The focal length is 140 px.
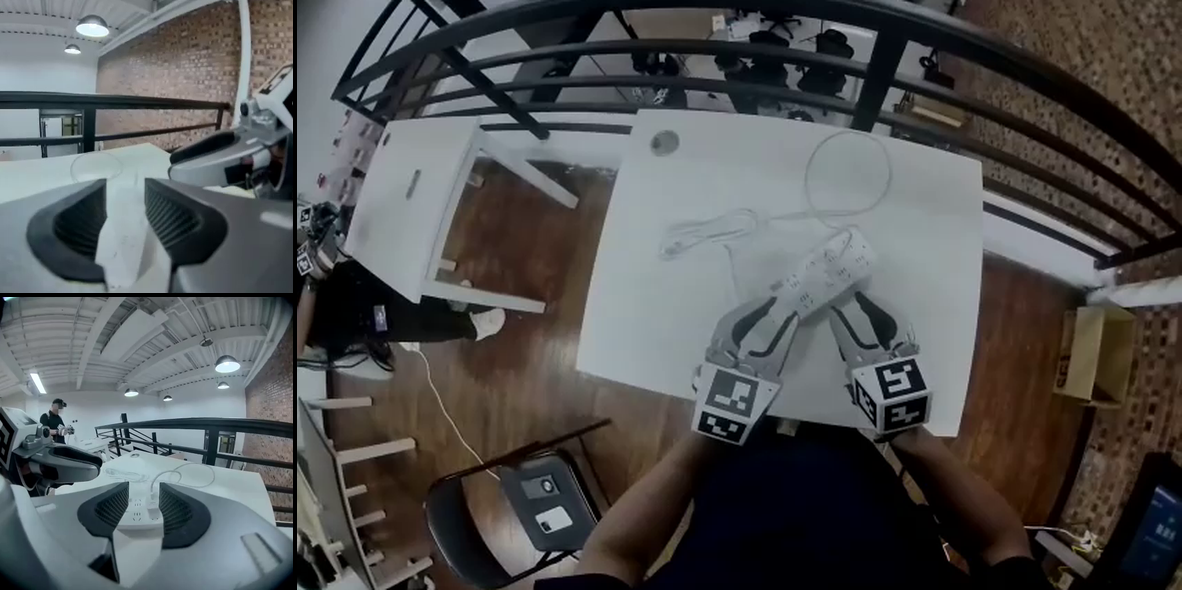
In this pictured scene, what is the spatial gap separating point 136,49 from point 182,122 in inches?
82.05

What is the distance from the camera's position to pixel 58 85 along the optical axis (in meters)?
4.03

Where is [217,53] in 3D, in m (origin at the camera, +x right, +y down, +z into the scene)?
(0.966, -1.112, 1.455)

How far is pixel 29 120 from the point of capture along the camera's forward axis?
12.255 feet

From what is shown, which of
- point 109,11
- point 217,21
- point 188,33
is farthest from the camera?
point 109,11

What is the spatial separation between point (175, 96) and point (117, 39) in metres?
2.68

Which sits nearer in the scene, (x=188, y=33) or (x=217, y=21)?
(x=217, y=21)

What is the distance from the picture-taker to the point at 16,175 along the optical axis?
0.29 meters

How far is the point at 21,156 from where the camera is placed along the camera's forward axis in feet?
10.95

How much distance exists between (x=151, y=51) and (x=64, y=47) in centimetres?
382.2

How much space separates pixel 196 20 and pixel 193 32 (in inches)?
7.57

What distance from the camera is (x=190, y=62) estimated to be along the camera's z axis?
178.1 cm

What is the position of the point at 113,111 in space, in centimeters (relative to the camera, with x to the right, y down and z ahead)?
(-98.8, -104.2, 394.4)

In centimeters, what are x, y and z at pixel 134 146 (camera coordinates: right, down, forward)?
(-5.7, -0.1, 65.6)

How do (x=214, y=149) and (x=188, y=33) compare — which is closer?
(x=214, y=149)

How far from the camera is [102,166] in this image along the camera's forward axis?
461mm

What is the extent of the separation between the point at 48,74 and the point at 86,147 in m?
5.05

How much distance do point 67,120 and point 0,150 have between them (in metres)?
3.00

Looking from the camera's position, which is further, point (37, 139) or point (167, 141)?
point (167, 141)

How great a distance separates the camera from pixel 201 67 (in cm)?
167.7

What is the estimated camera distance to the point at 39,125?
13.505ft

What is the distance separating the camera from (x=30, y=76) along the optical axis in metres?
3.29

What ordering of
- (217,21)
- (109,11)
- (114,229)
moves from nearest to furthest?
1. (114,229)
2. (217,21)
3. (109,11)
